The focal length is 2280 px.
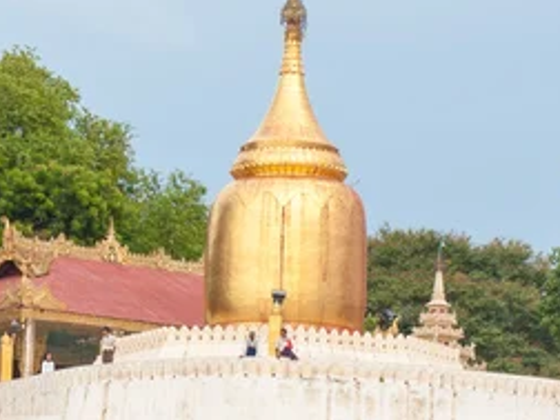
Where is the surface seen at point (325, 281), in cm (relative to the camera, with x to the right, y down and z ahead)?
(83, 129, 4150)

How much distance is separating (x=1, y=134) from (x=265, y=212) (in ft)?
67.8

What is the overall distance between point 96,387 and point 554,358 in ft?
112

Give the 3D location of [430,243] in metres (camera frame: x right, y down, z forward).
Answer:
(4.67, 1.04, 71.47)

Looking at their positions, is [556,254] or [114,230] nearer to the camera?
[556,254]

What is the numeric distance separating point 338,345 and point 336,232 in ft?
11.1

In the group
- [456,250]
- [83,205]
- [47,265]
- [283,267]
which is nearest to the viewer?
[283,267]

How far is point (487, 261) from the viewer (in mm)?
72691

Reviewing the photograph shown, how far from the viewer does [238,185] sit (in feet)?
139

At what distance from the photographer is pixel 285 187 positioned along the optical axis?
4201cm

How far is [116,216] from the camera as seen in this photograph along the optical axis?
60.7m

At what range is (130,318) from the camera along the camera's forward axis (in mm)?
47907

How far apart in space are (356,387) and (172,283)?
1824 centimetres

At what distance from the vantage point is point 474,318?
69064 millimetres

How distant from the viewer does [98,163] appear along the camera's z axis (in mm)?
64215

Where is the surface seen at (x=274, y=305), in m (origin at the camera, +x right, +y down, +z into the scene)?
(-0.09, 1.55, 37.16)

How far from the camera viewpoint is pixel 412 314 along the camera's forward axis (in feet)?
221

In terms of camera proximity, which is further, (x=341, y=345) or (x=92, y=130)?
(x=92, y=130)

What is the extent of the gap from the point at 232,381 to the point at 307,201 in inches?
300

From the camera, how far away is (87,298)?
48.4m

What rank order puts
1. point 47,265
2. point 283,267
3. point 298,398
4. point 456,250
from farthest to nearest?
point 456,250
point 47,265
point 283,267
point 298,398

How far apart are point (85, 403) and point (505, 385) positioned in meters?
6.63

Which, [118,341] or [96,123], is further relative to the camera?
[96,123]
